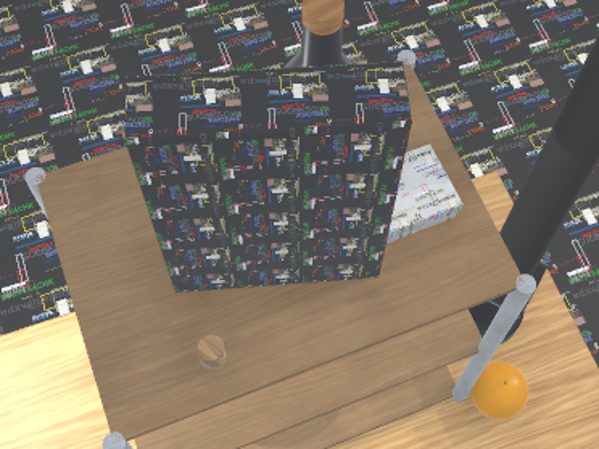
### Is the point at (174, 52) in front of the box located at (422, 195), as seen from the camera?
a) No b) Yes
a

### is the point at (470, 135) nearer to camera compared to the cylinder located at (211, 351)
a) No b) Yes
a

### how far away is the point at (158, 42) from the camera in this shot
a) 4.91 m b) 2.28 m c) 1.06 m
b

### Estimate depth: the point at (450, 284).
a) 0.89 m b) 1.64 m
a

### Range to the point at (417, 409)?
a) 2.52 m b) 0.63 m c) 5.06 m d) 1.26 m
d

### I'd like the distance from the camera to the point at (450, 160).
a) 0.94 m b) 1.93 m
a

